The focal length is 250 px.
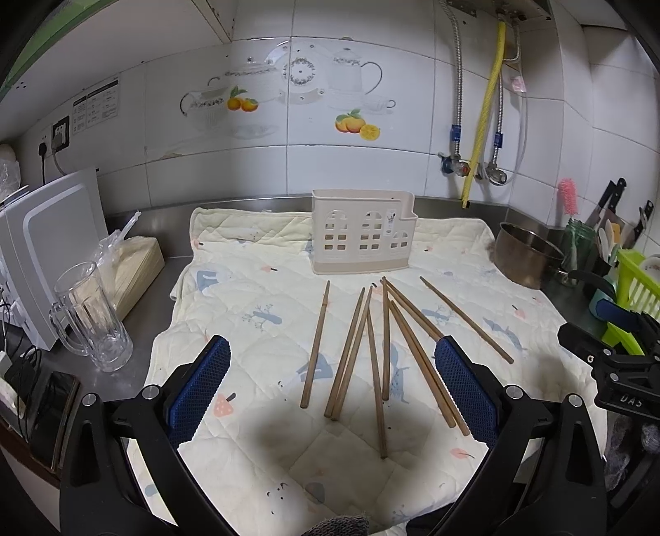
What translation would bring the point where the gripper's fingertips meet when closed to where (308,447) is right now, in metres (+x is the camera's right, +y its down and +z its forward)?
(-0.022, 0.134, 0.061)

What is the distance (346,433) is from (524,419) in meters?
0.203

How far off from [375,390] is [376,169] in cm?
45.7

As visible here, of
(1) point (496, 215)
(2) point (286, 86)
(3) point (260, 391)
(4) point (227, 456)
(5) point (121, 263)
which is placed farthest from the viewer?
(1) point (496, 215)

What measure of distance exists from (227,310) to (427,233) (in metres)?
0.473

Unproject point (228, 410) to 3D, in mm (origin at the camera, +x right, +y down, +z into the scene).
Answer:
(-108, 149, 217)

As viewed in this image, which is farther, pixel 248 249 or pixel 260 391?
pixel 248 249

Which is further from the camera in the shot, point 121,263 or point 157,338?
point 121,263

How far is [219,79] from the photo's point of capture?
37.5 cm

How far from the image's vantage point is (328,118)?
46.4cm

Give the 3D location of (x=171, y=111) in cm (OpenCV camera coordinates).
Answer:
(-33.9, -32.7, 38.1)

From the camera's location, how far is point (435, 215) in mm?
591

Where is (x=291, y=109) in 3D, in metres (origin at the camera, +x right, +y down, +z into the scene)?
(-0.083, -0.319, 0.440)

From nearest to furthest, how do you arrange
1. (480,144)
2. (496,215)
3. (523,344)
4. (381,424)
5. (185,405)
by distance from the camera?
1. (185,405)
2. (381,424)
3. (523,344)
4. (480,144)
5. (496,215)

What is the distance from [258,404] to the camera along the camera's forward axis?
23.0 centimetres

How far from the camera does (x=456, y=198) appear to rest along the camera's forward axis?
603 mm

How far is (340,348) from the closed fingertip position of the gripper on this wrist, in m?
0.193

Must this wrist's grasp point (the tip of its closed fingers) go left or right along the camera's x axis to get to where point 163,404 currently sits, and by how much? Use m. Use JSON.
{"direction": "left", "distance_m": 0.053}

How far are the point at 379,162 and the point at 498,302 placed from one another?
385 millimetres

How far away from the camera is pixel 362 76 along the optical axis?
42.4 centimetres

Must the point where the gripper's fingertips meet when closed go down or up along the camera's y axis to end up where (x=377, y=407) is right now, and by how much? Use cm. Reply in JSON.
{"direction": "down", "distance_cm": 11.3}

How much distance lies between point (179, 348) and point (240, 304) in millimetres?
123

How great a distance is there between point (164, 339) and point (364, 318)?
282 mm

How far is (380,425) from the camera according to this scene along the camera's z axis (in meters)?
0.214

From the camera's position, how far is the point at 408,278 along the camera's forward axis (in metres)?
0.463

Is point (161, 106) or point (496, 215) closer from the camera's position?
point (161, 106)

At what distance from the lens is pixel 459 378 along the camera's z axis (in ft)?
0.266
